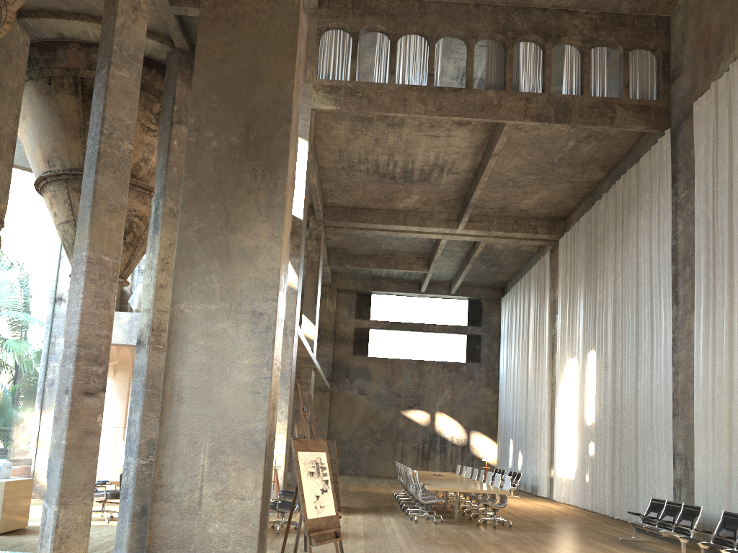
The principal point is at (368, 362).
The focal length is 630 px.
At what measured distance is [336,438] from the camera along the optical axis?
2975 cm

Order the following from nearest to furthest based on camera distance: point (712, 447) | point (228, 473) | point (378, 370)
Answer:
point (228, 473), point (712, 447), point (378, 370)

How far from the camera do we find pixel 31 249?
53.6 meters

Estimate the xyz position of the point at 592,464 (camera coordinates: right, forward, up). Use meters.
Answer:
(6.01, 17.01, -2.74)

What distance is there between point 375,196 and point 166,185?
43.4 ft

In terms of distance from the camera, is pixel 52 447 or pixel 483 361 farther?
pixel 483 361

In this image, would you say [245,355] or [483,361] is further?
[483,361]

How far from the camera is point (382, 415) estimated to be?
29902 mm

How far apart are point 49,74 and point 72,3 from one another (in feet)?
3.48

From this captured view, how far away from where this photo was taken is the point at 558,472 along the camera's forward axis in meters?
19.7

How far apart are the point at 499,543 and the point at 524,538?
0.99 metres

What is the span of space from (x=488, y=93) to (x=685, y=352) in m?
7.02

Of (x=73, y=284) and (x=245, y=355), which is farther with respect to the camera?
(x=245, y=355)

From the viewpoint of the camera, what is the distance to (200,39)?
22.3ft

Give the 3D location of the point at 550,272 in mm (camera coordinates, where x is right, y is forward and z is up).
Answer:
(6377, 22283, 3153)

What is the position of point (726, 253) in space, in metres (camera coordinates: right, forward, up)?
(6.30, 11.15, 1.91)

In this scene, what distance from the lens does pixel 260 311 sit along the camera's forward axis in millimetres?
6441

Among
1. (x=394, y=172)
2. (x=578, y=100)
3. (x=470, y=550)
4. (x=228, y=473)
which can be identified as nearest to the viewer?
(x=228, y=473)

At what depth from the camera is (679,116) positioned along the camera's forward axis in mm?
13654

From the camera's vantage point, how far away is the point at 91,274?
5.73m

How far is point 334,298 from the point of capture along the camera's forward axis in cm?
3026

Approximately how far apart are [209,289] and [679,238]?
35.5 ft

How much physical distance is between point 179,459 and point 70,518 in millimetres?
1103
